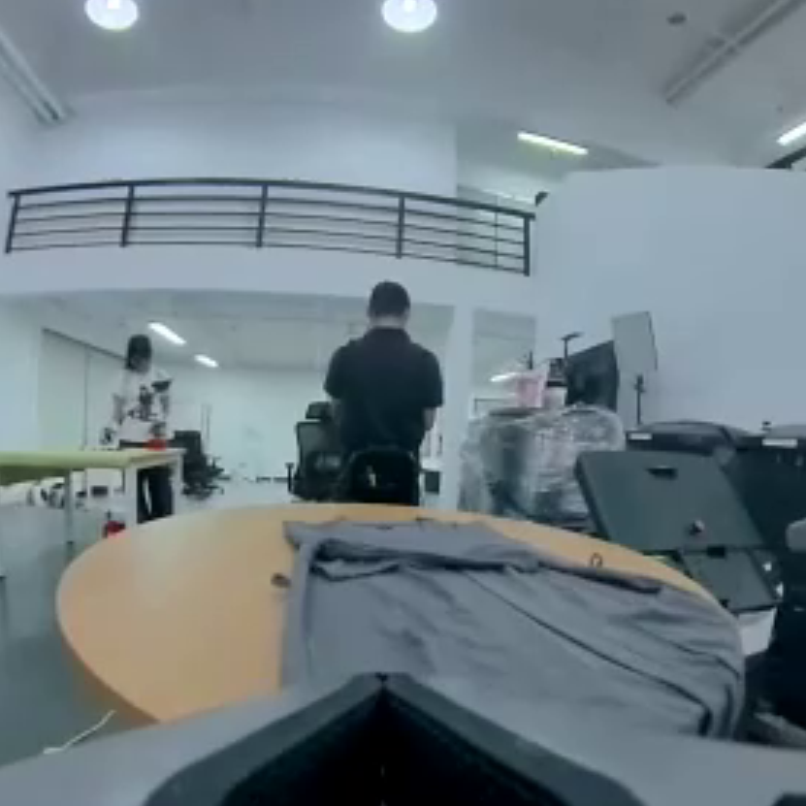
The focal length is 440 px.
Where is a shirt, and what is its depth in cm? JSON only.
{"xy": [379, 382], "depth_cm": 168.2}
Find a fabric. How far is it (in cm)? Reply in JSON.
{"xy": [426, 597], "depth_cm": 53.2}
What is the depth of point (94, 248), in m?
4.020
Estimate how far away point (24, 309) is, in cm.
458.7
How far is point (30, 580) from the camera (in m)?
2.202
